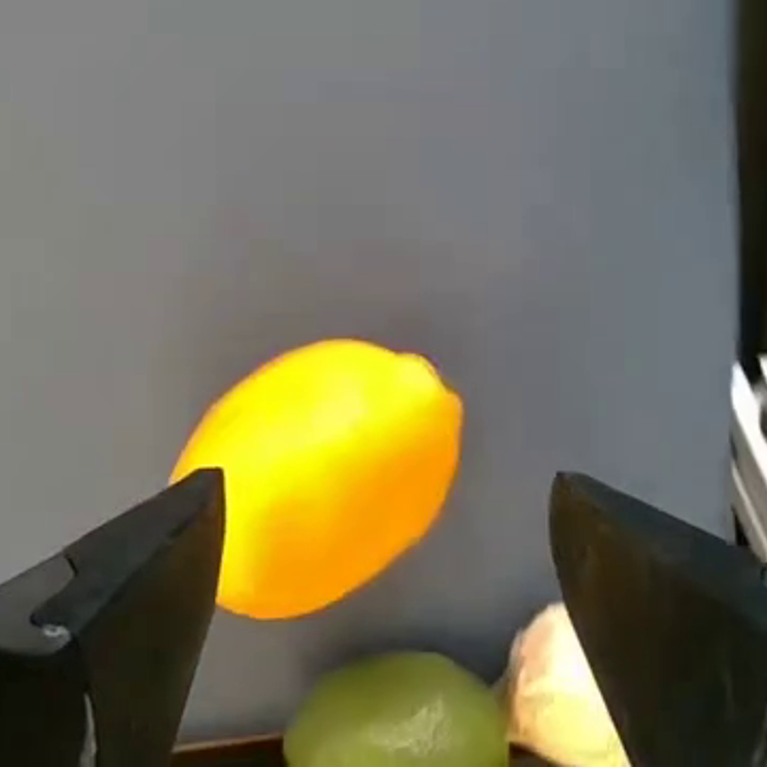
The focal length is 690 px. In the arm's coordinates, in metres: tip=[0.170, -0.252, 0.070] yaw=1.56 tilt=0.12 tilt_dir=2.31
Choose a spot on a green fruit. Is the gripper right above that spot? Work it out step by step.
Green fruit: pixel (399, 710)
Going straight down, the gripper lands at: (366, 461)
Offset right in the image ~ 0.013 m
Offset up in the image ~ -0.078 m
Image right, in the arm's axes = (cos(yaw), sin(yaw)) = (cos(1.56), sin(1.56)) = (0.011, 1.000)
Image up, in the arm's axes = (-sin(yaw), cos(yaw)) = (-1.000, 0.011)
Move = offset right * image right + offset up * image up = 0.013 * (0.011, 1.000) + (-0.078) * (-1.000, 0.011) = (0.078, 0.012) m
New position = tip + move = (0.170, -0.252) + (0.078, 0.012) = (0.248, -0.240) m
Length of the move = sqrt(0.078**2 + 0.012**2) = 0.079 m
Lined up (within 0.02 m)? 0.079 >= 0.02, so no
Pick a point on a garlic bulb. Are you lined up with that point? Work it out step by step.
Garlic bulb: pixel (567, 687)
Going straight down, the gripper lands at: (366, 461)
Offset right in the image ~ 0.053 m
Offset up in the image ~ -0.066 m
Image right, in the arm's axes = (cos(yaw), sin(yaw)) = (cos(1.56), sin(1.56)) = (0.011, 1.000)
Image up, in the arm's axes = (-sin(yaw), cos(yaw)) = (-1.000, 0.011)
Move = offset right * image right + offset up * image up = 0.053 * (0.011, 1.000) + (-0.066) * (-1.000, 0.011) = (0.067, 0.052) m
New position = tip + move = (0.170, -0.252) + (0.067, 0.052) = (0.237, -0.200) m
Length of the move = sqrt(0.067**2 + 0.052**2) = 0.085 m
Lined up (within 0.02 m)? 0.085 >= 0.02, so no
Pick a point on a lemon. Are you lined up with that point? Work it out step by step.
Lemon: pixel (324, 474)
Going straight down, the gripper lands at: (366, 461)
Offset right in the image ~ -0.008 m
Offset up in the image ~ -0.001 m
Image right, in the arm's axes = (cos(yaw), sin(yaw)) = (cos(1.56), sin(1.56)) = (0.011, 1.000)
Image up, in the arm's axes = (-sin(yaw), cos(yaw)) = (-1.000, 0.011)
Move = offset right * image right + offset up * image up = -0.008 * (0.011, 1.000) + (-0.001) * (-1.000, 0.011) = (0.001, -0.008) m
New position = tip + move = (0.170, -0.252) + (0.001, -0.008) = (0.171, -0.260) m
Length of the move = sqrt(0.001**2 + (-0.008)**2) = 0.008 m
Lined up (within 0.02 m)? 0.008 < 0.02, so yes
